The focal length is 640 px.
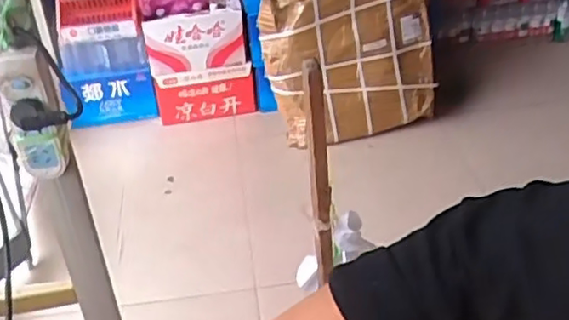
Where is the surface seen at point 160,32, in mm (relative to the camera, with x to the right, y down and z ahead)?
(-472, -483, 2413)

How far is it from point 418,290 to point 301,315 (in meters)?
0.074

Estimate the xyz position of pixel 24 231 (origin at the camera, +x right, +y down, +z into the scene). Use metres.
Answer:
(-0.756, 0.206, 1.851)

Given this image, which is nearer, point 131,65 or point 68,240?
point 68,240

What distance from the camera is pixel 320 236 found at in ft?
3.007

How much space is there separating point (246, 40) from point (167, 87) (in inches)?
14.44

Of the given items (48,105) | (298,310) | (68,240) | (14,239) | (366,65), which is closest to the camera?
(298,310)

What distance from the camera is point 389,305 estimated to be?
39.1 cm

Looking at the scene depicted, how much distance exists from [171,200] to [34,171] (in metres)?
1.470

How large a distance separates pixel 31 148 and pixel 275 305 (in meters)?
1.186

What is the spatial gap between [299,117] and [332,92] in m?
0.159

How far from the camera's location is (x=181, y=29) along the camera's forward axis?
240.0 cm

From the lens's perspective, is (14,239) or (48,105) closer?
(48,105)

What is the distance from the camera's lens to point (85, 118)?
2.623m

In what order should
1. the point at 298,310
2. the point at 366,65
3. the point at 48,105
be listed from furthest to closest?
the point at 366,65, the point at 48,105, the point at 298,310

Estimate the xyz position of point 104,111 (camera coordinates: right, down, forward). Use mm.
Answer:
(-744, -202, 2623)

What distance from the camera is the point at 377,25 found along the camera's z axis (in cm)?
259.4

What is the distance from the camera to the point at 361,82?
256.2 centimetres

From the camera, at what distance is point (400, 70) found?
2.639m

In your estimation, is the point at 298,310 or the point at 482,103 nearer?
the point at 298,310

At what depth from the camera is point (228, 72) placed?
2.578 metres

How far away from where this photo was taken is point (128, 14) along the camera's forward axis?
7.830 feet

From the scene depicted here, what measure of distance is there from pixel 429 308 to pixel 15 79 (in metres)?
0.533
